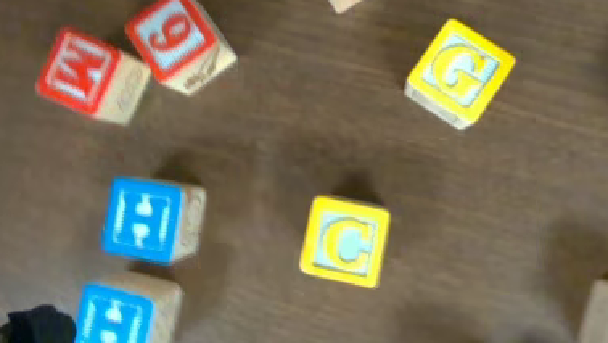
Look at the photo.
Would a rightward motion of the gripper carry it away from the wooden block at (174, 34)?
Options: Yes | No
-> Yes
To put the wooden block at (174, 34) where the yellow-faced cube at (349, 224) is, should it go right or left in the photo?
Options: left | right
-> right
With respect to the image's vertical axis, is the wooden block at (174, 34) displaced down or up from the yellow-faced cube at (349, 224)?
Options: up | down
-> up
